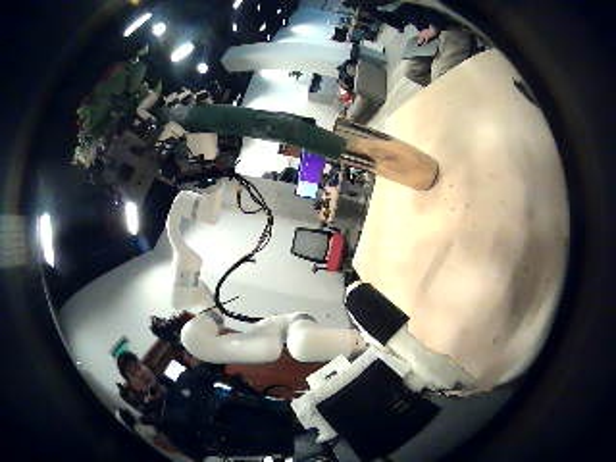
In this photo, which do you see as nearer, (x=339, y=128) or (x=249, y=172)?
(x=339, y=128)

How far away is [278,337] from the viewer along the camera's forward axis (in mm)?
343

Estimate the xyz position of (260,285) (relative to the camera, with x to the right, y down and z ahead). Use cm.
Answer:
(-65.3, 87.5, 205.6)

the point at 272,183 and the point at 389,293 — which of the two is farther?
the point at 272,183

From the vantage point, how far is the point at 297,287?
2.164m

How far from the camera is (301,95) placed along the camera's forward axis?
304.8 cm

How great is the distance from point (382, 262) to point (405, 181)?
0.932ft

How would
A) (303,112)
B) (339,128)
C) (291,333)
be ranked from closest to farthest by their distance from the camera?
1. (339,128)
2. (291,333)
3. (303,112)

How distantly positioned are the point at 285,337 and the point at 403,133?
2.645ft

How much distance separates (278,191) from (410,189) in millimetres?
2263

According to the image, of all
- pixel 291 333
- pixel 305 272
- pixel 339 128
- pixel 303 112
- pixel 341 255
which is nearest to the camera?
pixel 339 128

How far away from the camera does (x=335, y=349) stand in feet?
0.966

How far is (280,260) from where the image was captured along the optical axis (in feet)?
7.863

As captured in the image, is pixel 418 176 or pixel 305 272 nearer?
pixel 418 176

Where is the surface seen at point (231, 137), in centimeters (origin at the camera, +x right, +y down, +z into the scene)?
(-11.8, -14.7, 19.8)

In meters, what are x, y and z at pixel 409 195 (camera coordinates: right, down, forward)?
(0.323, -0.100, 0.383)

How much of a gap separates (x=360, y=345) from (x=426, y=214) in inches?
15.09

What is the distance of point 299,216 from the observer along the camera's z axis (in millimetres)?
2620

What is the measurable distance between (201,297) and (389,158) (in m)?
0.622

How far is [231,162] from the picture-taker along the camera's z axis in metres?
0.220

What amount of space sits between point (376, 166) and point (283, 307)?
6.914ft

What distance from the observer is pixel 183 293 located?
1.006 feet

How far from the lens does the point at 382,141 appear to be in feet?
0.860
